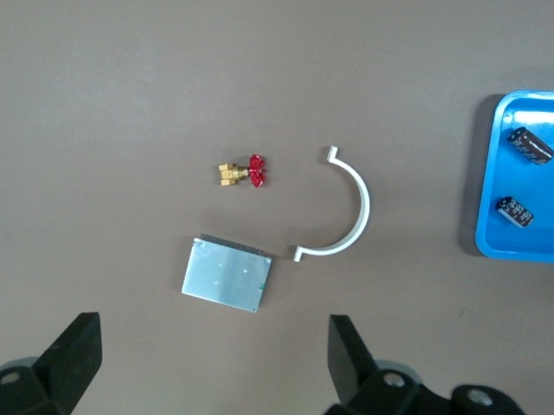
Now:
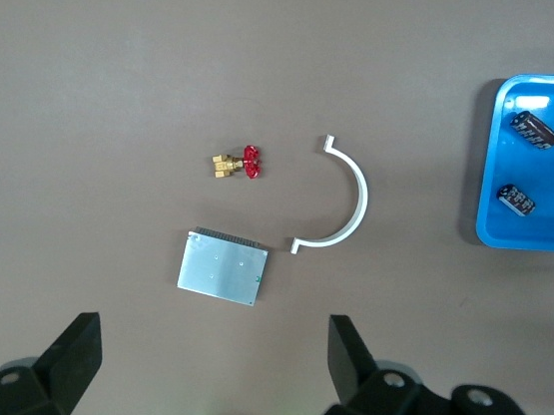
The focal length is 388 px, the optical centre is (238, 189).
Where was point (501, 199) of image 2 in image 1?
[500, 210]
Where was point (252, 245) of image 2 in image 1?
[255, 253]
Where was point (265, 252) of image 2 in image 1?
[268, 260]
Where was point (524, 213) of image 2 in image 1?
[522, 225]
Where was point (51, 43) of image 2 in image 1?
[64, 52]
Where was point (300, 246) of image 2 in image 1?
[303, 254]
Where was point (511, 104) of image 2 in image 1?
[509, 118]
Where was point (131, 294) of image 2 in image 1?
[135, 300]
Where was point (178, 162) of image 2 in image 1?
[184, 169]
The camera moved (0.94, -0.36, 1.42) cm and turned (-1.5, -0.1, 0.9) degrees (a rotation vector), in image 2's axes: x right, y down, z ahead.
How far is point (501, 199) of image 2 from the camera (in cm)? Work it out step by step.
Same point in image 1: (500, 210)
Lens distortion: small
Corrected for the turn = (500, 210) rotated by (1.5, 0.1, -0.9) degrees = (501, 196)
Disparity in y = 196 − 199 = -3 px, too small to triangulate
Depth by eye ≈ 59.5 cm
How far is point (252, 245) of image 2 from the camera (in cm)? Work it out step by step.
Same point in image 1: (255, 253)
Lens distortion: small
Corrected for the turn = (255, 253) rotated by (1.5, 0.1, -0.9) degrees = (257, 242)
Disparity in x = 257 − 252 = 5 px, too small to triangulate
Depth by eye ≈ 62.8 cm
